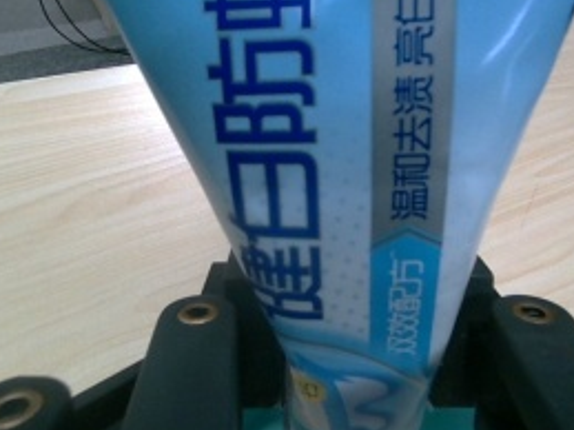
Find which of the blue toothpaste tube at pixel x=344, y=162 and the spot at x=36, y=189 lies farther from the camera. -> spot at x=36, y=189
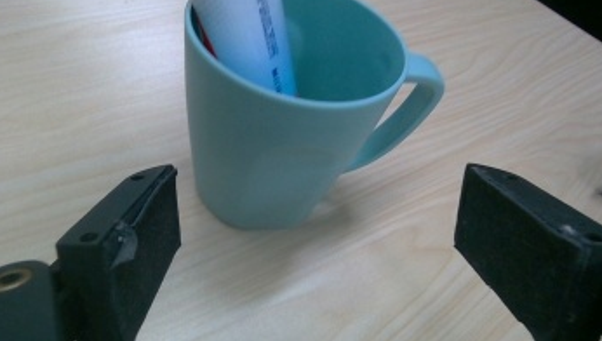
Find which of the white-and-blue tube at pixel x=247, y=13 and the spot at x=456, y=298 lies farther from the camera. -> spot at x=456, y=298
